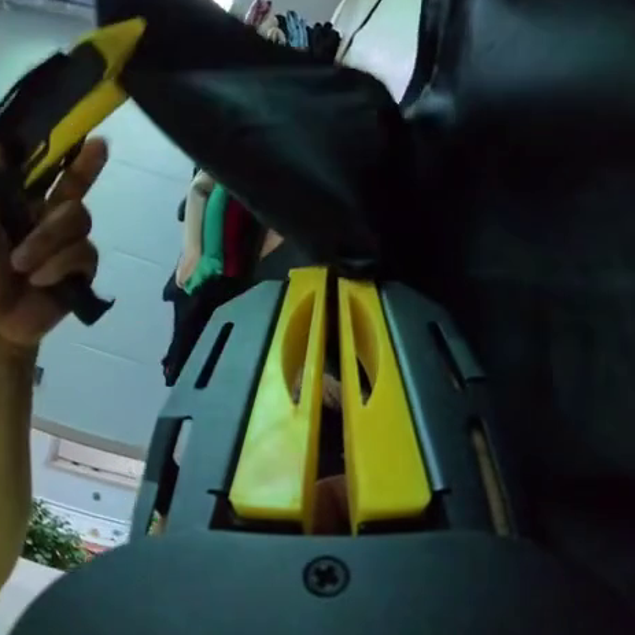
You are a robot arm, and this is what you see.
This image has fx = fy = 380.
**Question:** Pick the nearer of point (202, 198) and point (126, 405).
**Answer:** Point (202, 198).

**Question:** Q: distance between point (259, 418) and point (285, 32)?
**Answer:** Approximately 1.24 m.

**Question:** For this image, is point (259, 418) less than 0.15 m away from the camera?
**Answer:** Yes.

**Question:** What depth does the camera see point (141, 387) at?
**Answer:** Approximately 2.00 m.

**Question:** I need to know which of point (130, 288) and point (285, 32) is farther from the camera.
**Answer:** Point (130, 288).

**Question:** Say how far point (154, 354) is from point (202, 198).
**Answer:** Approximately 1.23 m.

